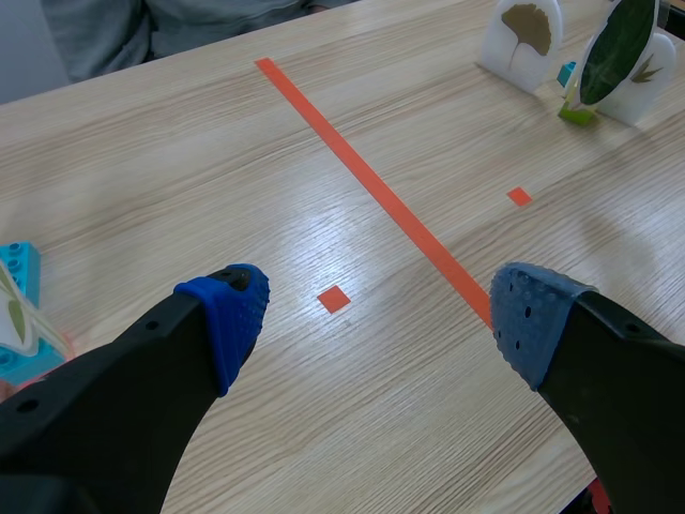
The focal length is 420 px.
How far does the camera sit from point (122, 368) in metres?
0.075

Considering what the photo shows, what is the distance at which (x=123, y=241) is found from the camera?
1.190ft

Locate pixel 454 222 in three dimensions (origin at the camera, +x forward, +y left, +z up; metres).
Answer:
(0.391, -0.100, 0.040)

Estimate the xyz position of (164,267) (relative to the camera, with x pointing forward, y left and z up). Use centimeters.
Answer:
(35.1, 15.3, -0.1)

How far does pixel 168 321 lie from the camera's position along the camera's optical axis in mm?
90

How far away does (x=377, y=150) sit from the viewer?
435mm

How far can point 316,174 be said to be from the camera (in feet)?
1.357

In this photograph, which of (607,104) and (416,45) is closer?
(607,104)

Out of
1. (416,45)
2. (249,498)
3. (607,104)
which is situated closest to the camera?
(249,498)

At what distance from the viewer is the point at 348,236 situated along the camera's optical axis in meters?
0.377

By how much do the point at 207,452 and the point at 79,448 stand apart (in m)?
0.240

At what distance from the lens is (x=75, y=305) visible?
1.082 ft

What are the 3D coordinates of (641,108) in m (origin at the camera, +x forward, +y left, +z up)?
(0.463, -0.329, 0.175)

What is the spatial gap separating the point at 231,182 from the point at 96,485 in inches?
14.14

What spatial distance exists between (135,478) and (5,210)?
406 mm

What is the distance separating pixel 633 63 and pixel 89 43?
2.476ft

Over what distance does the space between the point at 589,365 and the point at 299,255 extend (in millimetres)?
291

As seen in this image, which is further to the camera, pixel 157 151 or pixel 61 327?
pixel 157 151

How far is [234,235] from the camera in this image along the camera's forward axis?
1.220ft

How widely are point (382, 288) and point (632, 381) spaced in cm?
27.3

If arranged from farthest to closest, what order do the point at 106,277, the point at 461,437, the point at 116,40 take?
the point at 116,40
the point at 106,277
the point at 461,437

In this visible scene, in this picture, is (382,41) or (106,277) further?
(382,41)

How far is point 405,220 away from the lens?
1.277 ft
